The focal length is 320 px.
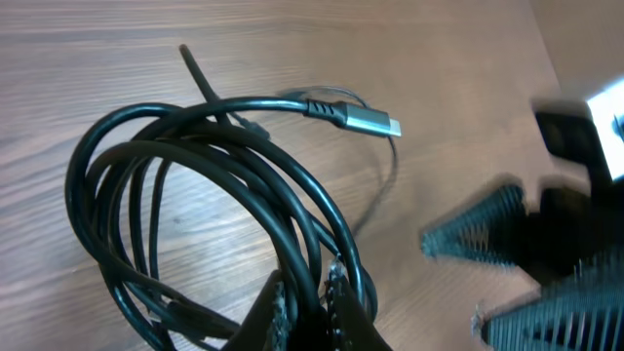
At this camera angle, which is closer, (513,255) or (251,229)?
(513,255)

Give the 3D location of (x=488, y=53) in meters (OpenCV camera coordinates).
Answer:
(0.342, -0.239, 0.611)

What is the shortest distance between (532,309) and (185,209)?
0.285m

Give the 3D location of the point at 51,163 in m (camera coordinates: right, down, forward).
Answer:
(-0.226, -0.011, 0.271)

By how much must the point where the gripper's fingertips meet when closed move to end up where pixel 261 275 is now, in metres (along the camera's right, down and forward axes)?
(-0.053, 0.071, 0.239)

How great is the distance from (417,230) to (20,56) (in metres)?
0.473

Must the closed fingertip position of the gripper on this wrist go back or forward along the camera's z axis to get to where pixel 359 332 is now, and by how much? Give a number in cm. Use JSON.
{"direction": "back", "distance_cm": 3.5}

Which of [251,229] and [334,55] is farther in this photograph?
[334,55]

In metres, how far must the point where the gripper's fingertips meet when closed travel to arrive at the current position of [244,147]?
0.047

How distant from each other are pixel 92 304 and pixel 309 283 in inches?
10.74

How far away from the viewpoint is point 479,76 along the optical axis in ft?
1.907

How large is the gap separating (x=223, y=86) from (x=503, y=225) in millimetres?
301

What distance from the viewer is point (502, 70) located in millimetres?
621

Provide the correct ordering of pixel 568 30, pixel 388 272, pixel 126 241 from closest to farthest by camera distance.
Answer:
pixel 126 241
pixel 388 272
pixel 568 30

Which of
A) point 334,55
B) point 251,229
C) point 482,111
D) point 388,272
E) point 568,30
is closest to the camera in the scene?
point 251,229

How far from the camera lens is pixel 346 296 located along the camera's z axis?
0.074m

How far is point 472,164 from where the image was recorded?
1.725 ft

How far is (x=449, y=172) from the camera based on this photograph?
0.497 m

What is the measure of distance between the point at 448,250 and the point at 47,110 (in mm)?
351

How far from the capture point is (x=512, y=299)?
50.7 cm

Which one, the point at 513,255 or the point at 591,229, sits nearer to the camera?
the point at 591,229

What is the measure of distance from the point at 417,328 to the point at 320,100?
323 mm

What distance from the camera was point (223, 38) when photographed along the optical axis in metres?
0.365

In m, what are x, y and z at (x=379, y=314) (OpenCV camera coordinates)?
(0.082, 0.172, 0.391)

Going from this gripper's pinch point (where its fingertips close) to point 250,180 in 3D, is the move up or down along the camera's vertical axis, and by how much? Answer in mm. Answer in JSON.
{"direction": "up", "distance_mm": 32}

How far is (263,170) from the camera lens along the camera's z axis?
3.68 inches

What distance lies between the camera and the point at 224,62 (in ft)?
1.183
